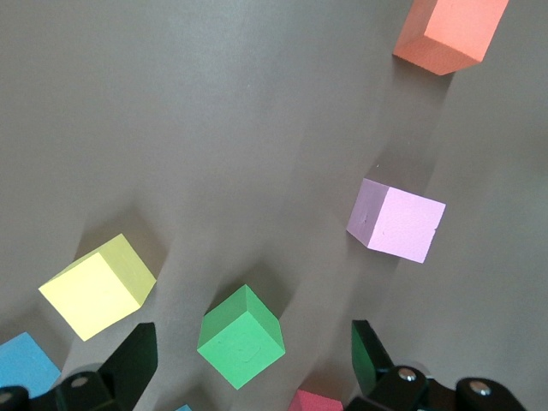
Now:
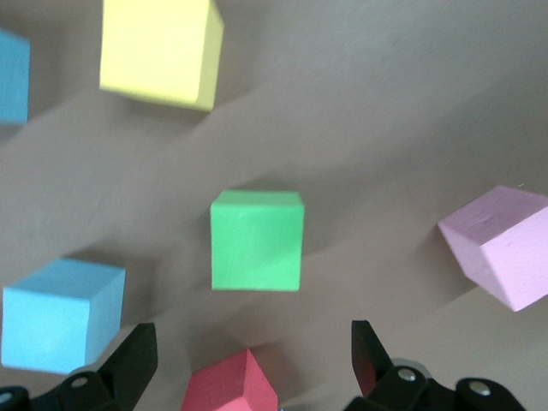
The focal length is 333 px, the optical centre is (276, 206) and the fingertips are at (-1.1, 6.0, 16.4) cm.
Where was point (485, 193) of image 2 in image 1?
[360, 188]
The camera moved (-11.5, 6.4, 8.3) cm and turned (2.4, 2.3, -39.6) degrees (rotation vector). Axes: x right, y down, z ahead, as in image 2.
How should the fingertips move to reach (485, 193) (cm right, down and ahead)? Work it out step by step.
Same point in image 1: (360, 188)
Lens distortion: small
Corrected for the turn = (360, 188) rotated by (-2.4, -2.3, 39.6) degrees = (335, 254)
Disparity in x = 335 - 485 = -150 px
Pixels from centre = 335 - 276 = 59 px
Depth = (focal length × move right - pixels from centre × move ahead) / disparity = (333 × (-11.5) - 59 × 8.3) / (-150) = (-3829.5 - 489.7) / (-150) = -4319.2 / (-150) = 28.8 cm
Right of the camera ≈ 18.4 cm
Down from the camera ≈ -1.1 cm
From the fingertips = (right, down, depth) - fingertips = (18.4, -1.1, 28.8) - (-1.1, 6.0, 16.4) = (19.5, -7.1, 12.4) cm
Would the fingertips close on that exact spot? no
